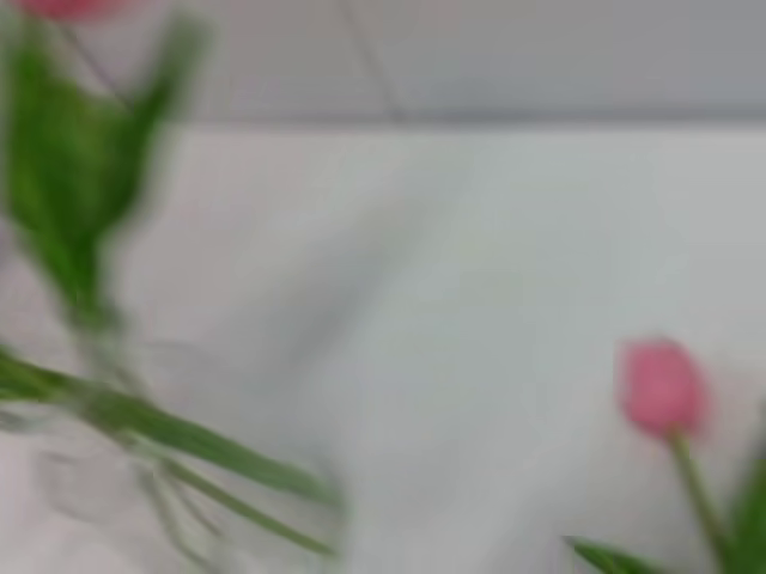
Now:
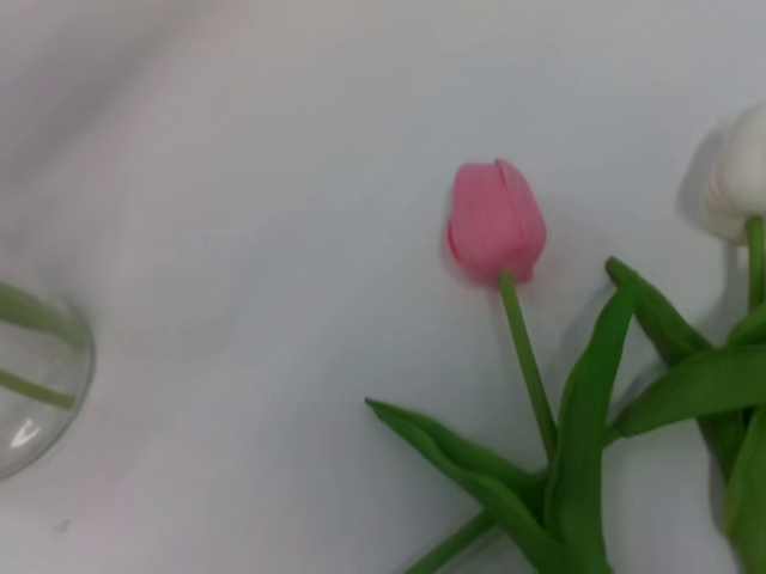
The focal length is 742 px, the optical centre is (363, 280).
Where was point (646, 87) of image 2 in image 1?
out of view
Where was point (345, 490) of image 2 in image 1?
out of view
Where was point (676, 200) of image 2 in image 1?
out of view
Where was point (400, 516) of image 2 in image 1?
out of view
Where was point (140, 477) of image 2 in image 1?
out of view
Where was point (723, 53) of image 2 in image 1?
out of view
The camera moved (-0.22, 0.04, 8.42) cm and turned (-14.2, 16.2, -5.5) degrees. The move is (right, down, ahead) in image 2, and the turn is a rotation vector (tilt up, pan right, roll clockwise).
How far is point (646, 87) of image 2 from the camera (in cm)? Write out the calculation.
Same point in image 1: out of view, so can't triangulate
Depth ~ 42.1 cm
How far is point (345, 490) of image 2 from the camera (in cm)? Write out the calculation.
Same point in image 1: out of view, so can't triangulate
Depth ~ 36.0 cm
